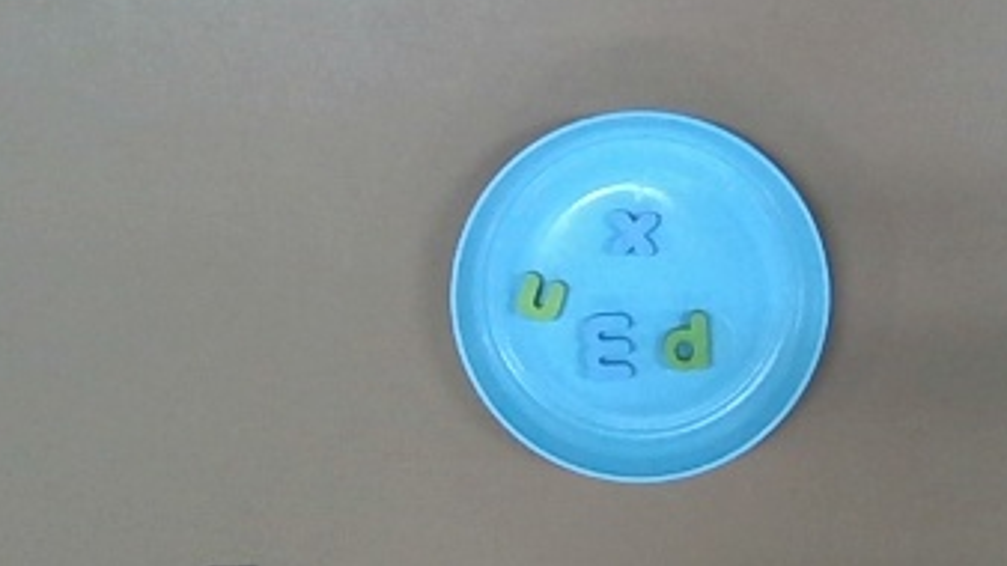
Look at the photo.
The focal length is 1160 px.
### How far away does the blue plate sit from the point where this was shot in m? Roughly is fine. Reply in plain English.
The blue plate is at a depth of 0.63 meters.

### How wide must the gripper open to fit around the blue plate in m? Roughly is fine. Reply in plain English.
Edge to edge, the blue plate spans 0.20 meters.

